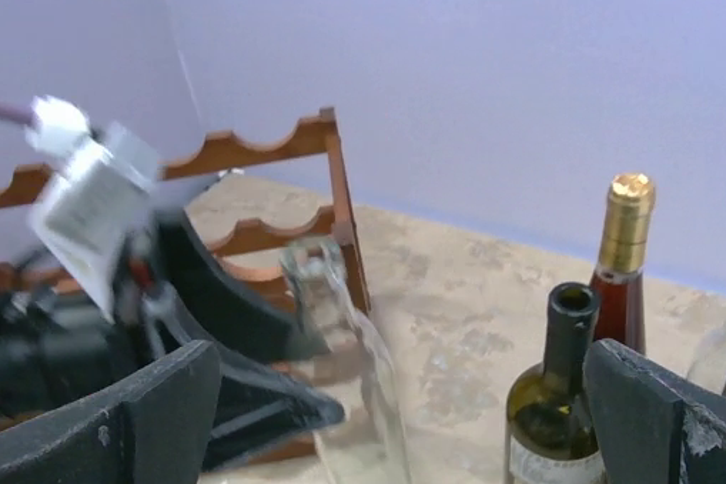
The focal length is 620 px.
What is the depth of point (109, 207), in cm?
25.2
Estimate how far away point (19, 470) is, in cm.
7.4
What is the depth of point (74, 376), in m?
0.28
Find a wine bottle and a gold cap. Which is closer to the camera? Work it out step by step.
Wine bottle: pixel (616, 281), depth ≈ 42.5 cm
Gold cap: pixel (634, 192), depth ≈ 38.1 cm
Compare the depths: 38.1 < 42.5
Closer: gold cap
